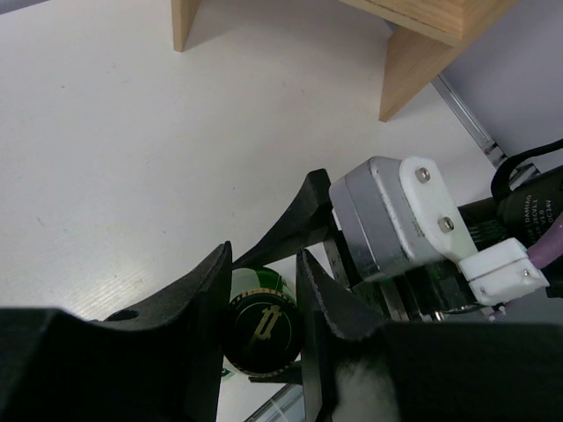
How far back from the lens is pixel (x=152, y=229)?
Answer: It's about 0.498 meters away.
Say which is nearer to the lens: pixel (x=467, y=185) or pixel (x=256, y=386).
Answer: Pixel (x=256, y=386) is closer.
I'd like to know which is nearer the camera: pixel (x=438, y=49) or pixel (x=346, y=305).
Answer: Pretty sure it's pixel (x=346, y=305).
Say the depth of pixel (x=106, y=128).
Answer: 0.515 meters or so.
